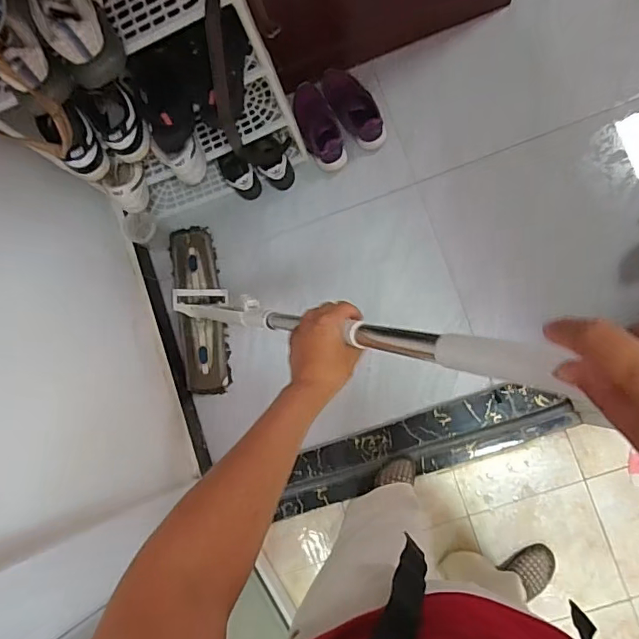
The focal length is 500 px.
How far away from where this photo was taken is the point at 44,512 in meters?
1.035

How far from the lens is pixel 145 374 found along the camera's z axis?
1312 mm

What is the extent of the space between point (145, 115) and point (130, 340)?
0.538m

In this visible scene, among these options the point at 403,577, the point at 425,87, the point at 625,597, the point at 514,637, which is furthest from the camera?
the point at 425,87

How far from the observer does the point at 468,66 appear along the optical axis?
57.76 inches

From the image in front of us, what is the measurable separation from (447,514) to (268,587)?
49.7 cm

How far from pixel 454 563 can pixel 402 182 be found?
1021 mm

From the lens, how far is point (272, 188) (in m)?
1.453

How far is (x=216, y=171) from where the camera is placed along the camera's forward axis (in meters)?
1.512

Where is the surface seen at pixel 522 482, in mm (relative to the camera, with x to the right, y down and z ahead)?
(520, 417, 1245)

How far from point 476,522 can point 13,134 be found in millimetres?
1351

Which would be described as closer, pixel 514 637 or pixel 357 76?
pixel 514 637

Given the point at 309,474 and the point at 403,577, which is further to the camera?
the point at 309,474

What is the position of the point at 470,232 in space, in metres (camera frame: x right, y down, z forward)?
(0.406, -0.231, 1.345)

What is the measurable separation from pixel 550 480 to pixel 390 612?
104.7cm

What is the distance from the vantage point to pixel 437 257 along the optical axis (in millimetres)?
1380

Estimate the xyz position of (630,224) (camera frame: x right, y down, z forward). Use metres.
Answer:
(0.818, -0.248, 1.302)

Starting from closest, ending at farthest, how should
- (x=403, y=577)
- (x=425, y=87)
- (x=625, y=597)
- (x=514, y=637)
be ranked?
(x=514, y=637) → (x=403, y=577) → (x=625, y=597) → (x=425, y=87)

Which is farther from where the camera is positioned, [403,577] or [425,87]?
[425,87]

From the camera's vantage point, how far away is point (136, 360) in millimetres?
1309

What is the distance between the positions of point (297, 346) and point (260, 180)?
989mm

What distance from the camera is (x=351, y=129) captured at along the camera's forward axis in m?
1.453

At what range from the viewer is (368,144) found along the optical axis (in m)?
1.464
